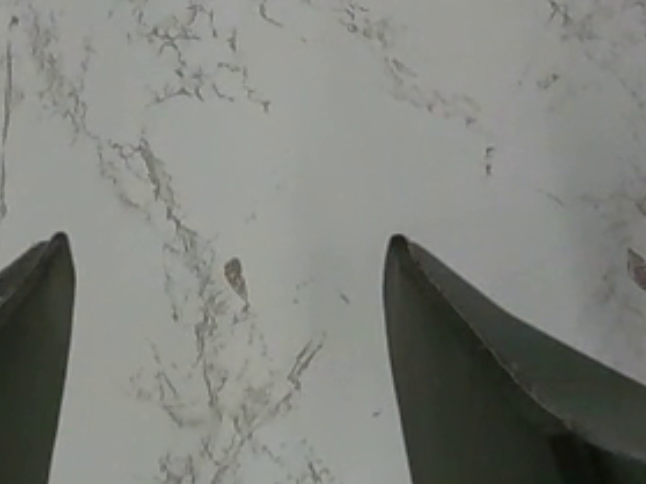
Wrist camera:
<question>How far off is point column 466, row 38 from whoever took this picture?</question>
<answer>29.5 cm</answer>
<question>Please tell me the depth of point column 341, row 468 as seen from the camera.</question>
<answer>27.8 cm</answer>
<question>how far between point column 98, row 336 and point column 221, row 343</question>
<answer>5.3 cm</answer>
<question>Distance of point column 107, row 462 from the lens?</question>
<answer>31.5 cm</answer>
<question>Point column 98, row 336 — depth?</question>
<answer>33.1 cm</answer>
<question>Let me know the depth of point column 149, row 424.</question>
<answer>31.1 cm</answer>
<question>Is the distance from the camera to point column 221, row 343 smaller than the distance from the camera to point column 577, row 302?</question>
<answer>No</answer>
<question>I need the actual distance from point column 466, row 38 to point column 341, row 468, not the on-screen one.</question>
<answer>14.0 cm</answer>
